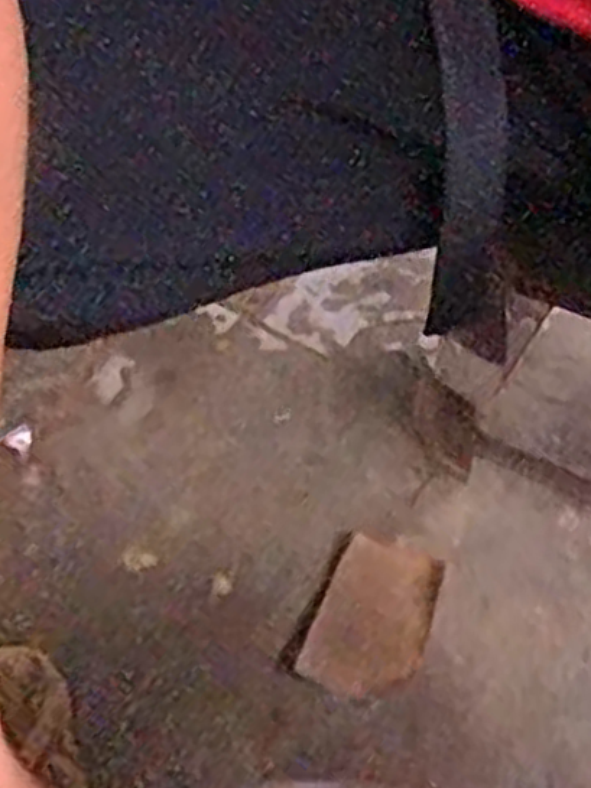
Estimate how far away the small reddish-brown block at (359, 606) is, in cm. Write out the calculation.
Endpoints: (406, 544), (340, 697)
Physical span: about 11.0 cm
Span in pixels = sqrt((406 - 340)^2 + (697 - 544)^2) = 167 px
Focal length: about 1000 px
Distance from the camera = focal length * physical span / span in pixels = 1000 * 11.0 / 167 = 65.9 cm
